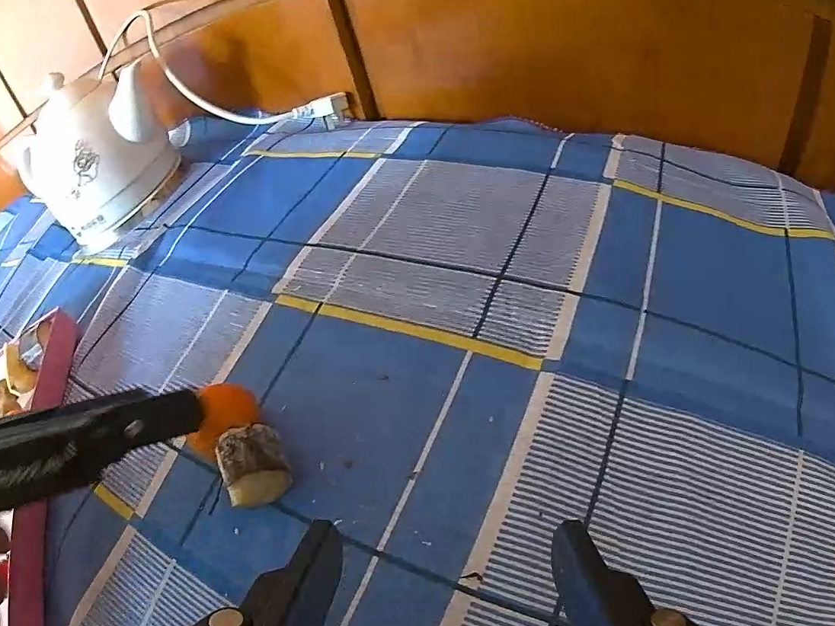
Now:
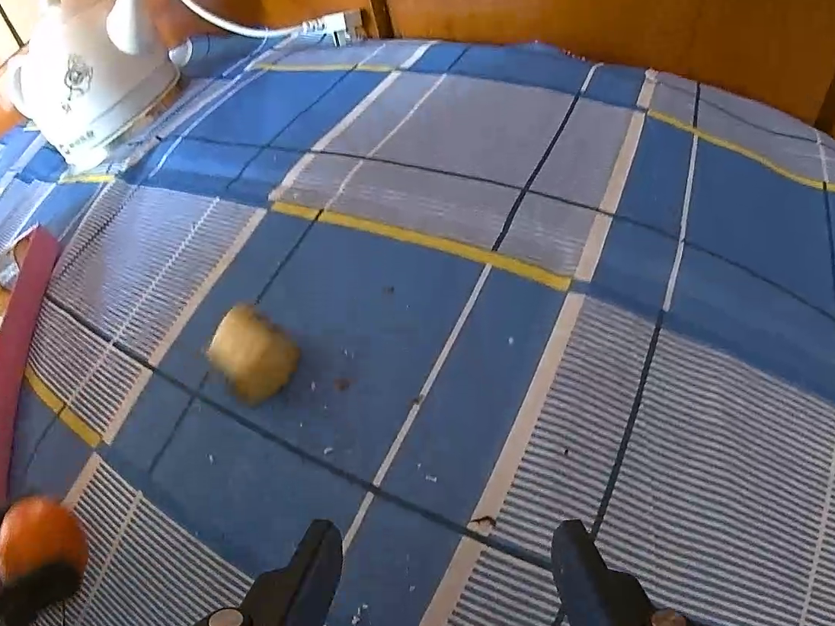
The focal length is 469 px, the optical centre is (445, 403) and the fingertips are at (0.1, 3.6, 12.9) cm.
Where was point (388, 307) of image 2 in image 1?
[383, 393]
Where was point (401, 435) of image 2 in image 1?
[399, 506]
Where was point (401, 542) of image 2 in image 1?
[403, 597]
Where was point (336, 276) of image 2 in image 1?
[337, 366]
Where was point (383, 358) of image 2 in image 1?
[381, 439]
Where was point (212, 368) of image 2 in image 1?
[232, 451]
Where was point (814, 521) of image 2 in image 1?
[776, 556]
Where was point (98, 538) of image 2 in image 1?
[136, 600]
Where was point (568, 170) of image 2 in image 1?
[540, 253]
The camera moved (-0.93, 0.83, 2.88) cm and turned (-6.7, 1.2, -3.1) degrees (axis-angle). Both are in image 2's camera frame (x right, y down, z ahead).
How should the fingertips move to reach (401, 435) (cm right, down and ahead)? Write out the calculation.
In image 1: (399, 506)
Lens distortion: small
Without the rotation = (399, 506) rotated by (6.7, -1.2, 3.1) degrees = (386, 447)
Shift in x = 386 - 401 = -15 px
Pixels from centre = 386 - 445 = -59 px
Depth = (focal length * move right - pixels from centre * move ahead) / shift = (469 * (-0.93) - (-59) * 2.88) / (-15) = (-436.17 - (-169.92)) / (-15) = -266.25 / (-15) = 17.8 cm
Right of the camera = (x - centre x) * depth / focal length = (401 - 445) * 17.8 / 469 = -1.7 cm
Down from the camera = (y - centre y) * depth / focal length = (435 - 403) * 17.8 / 469 = 1.2 cm
From the fingertips = (right, down, depth) - fingertips = (-1.7, 1.2, 17.8) - (0.1, 3.6, 12.9) = (-1.8, -2.4, 4.9) cm
Would closing now pinch that exact spot? no
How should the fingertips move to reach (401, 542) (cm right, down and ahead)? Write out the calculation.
In image 1: (403, 597)
Lens distortion: too large to triangulate
Depth by eye ~ 15.6 cm
Right of the camera ~ -1.5 cm
Down from the camera ~ 4.8 cm
From the fingertips = (right, down, depth) - fingertips = (-1.5, 4.8, 15.6) - (0.1, 3.6, 12.9) = (-1.6, 1.2, 2.7) cm
Would closing now pinch that exact spot? no
